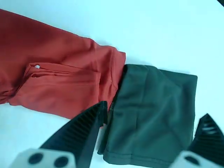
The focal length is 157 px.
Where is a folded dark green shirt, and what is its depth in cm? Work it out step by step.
Position in the image: (157, 87)
Edge pixels: (110, 110), (193, 128)
Span in pixels = √((193 - 110)² + (128 - 110)²) = 85 px
Real span ≈ 15.3 cm
Depth = focal length × real span / span in pixels = 157 × 15.3 / 85 = 28.3 cm
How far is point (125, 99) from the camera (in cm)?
25.2
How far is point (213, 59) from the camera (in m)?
0.319
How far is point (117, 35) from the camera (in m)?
0.270
